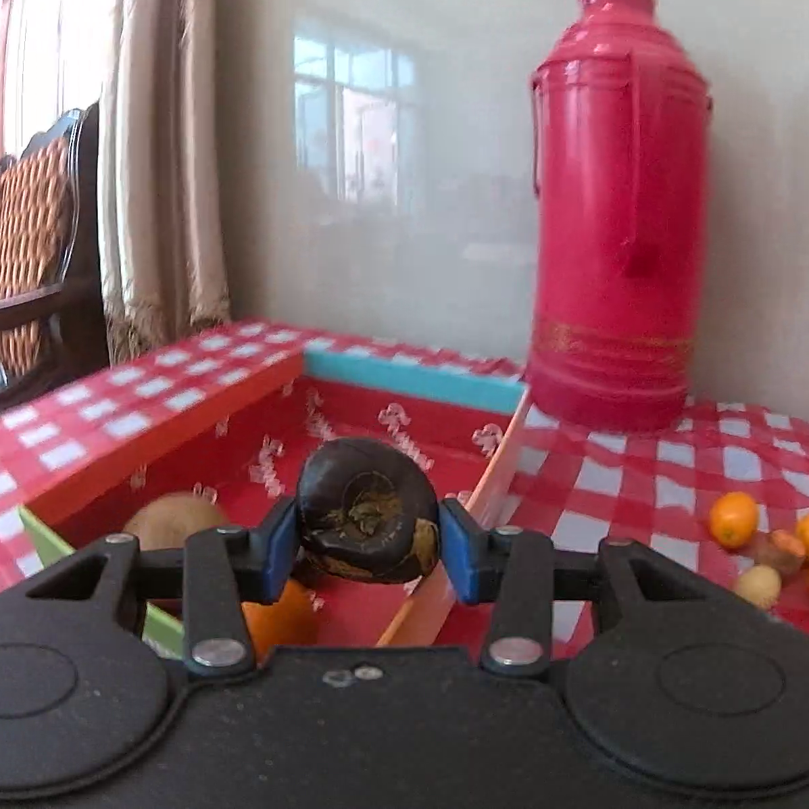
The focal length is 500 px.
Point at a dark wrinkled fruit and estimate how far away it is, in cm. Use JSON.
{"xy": [365, 502], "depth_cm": 11.9}
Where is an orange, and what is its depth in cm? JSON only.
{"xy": [732, 517], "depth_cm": 21.1}
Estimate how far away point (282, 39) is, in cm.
55.2
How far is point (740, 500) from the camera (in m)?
0.21
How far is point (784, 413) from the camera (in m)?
0.38
